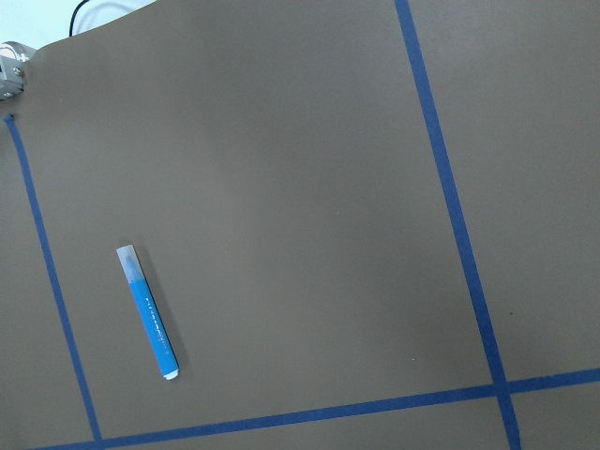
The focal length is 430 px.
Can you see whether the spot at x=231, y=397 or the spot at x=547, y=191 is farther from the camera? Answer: The spot at x=231, y=397
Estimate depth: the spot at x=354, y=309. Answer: 36.8 centimetres
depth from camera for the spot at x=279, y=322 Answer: 38.6 centimetres
